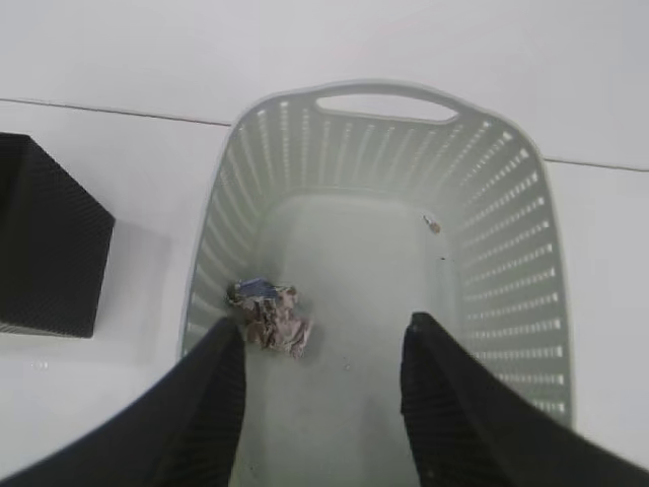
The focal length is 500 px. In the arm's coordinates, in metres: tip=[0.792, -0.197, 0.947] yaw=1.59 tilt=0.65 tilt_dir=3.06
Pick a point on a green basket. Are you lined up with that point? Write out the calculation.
Green basket: pixel (506, 294)
Where the gripper would land if it went straight down: (297, 331)
Error right in the picture ≈ 0.105 m
Error up in the picture ≈ 0.017 m
Picture right, in the arm's axes = (cos(yaw), sin(yaw)) = (cos(1.59), sin(1.59)) = (-0.019, 1.000)
Picture up, in the arm's axes = (-sin(yaw), cos(yaw)) = (-1.000, -0.019)
Move = error right × picture right + error up × picture up = 0.105 × (-0.019, 1.000) + 0.017 × (-1.000, -0.019) = (-0.019, 0.105) m
Target = tip + move = (0.792, -0.197) + (-0.019, 0.105) = (0.773, -0.092) m
Length of the move = √((-0.019)² + 0.105²) = 0.107 m
Lined up (within 0.02 m)? 0.107 ≥ 0.02, so no
